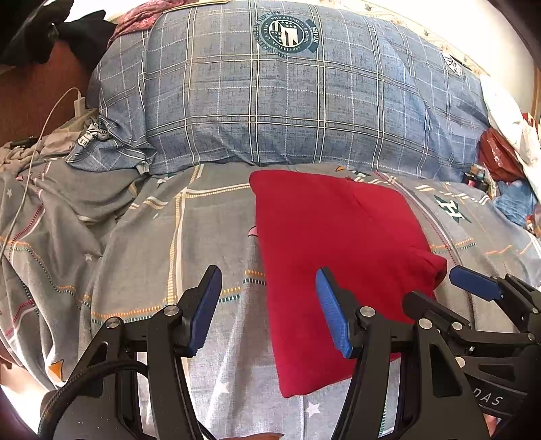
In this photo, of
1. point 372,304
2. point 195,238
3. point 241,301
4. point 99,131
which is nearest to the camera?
point 372,304

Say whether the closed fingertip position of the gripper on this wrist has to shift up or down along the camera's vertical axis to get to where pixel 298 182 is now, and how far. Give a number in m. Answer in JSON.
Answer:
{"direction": "up", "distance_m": 0.083}

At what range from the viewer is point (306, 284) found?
163mm

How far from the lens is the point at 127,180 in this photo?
0.36 m

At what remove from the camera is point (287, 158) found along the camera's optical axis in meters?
0.46

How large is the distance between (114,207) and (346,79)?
1.842ft

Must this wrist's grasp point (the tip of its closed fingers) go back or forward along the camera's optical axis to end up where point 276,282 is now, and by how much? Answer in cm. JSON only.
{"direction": "forward", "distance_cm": 3.8}

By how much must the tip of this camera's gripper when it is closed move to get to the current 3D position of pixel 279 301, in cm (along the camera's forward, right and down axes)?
(2.9, 0.9, 2.9)

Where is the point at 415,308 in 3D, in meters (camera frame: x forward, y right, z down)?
(0.100, 0.094, 0.055)

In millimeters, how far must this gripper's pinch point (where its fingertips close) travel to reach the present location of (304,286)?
47

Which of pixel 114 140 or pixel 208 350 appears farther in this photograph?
pixel 114 140

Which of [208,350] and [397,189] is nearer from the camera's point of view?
[208,350]

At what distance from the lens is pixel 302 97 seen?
39.9 centimetres

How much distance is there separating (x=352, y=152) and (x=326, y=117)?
0.342ft

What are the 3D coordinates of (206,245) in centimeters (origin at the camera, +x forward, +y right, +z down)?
(25.7, -7.8, 3.0)

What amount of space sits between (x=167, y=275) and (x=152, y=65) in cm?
49.1

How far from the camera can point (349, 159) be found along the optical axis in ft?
1.51

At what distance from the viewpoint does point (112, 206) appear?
11.76 inches

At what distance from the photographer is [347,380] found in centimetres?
13.8

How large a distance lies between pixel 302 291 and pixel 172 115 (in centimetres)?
45.1

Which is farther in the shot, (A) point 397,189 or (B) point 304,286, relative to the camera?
(A) point 397,189

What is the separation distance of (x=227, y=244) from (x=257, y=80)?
36.0 cm

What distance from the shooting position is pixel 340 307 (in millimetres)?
82

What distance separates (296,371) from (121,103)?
2.000 ft

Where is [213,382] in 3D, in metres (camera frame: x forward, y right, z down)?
(0.139, -0.047, 0.140)

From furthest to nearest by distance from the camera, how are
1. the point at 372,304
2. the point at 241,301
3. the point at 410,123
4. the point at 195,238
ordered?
1. the point at 410,123
2. the point at 195,238
3. the point at 241,301
4. the point at 372,304

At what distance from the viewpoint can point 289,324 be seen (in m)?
0.15
